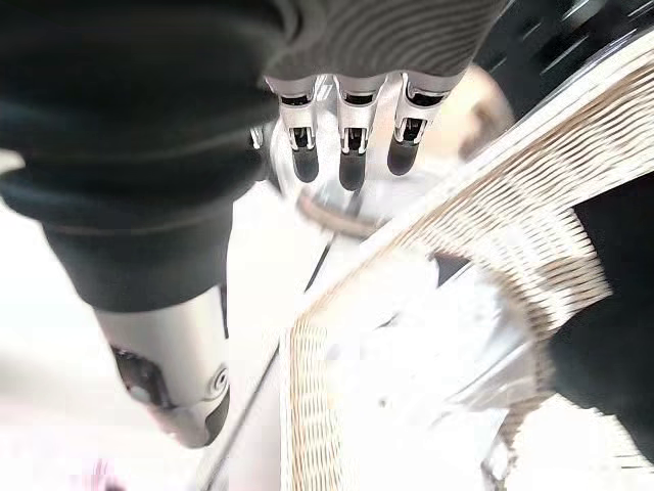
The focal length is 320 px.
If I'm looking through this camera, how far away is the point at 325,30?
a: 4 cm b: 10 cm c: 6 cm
c
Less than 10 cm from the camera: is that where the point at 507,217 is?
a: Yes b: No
b
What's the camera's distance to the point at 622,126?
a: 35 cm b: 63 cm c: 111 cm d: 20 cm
d
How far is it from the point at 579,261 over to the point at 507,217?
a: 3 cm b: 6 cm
b
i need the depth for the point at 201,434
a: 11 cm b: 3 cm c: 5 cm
a
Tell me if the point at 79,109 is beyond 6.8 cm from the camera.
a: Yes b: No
b
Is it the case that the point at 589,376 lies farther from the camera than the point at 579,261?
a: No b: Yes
a
